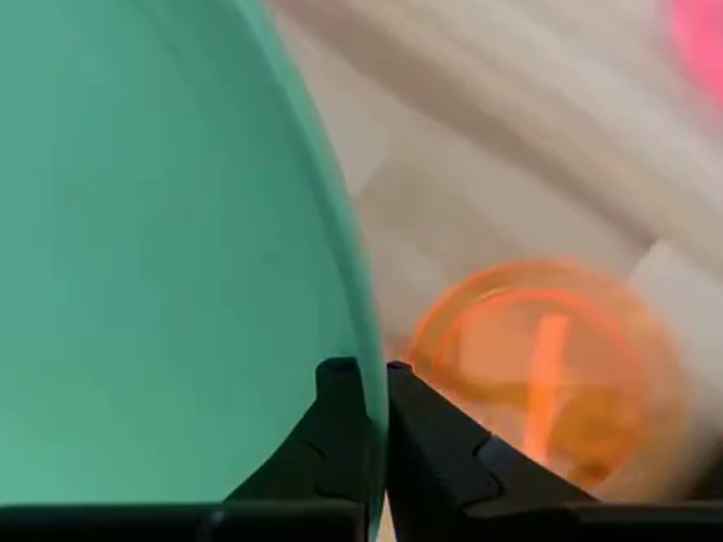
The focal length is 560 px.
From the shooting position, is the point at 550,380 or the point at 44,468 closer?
the point at 44,468

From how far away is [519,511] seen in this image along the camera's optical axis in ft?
0.18

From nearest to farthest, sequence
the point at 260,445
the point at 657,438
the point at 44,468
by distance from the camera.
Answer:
the point at 260,445, the point at 44,468, the point at 657,438

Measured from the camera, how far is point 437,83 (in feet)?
1.12

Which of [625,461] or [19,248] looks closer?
[19,248]

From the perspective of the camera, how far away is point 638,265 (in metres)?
0.33

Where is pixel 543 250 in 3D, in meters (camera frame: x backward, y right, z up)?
(-0.336, 0.106, 0.012)

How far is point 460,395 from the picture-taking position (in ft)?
1.10

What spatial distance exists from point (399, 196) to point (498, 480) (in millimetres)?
285

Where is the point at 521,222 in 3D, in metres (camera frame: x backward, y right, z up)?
(-0.337, 0.093, 0.028)

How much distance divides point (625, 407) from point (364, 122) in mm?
226

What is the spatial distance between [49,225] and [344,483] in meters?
0.11

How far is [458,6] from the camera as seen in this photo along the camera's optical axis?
342 mm

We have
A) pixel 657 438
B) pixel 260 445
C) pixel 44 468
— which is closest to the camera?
pixel 260 445

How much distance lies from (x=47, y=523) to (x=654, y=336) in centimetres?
35.4

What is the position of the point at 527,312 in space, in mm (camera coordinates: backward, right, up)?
(-335, 97, -25)

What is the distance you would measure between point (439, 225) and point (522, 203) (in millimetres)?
50

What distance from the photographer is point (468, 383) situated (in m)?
0.34

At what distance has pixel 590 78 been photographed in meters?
0.34

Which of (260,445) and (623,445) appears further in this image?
(623,445)

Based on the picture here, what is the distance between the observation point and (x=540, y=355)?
0.33 metres

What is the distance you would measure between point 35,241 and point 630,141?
31.7cm

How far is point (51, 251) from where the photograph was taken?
5.51 inches
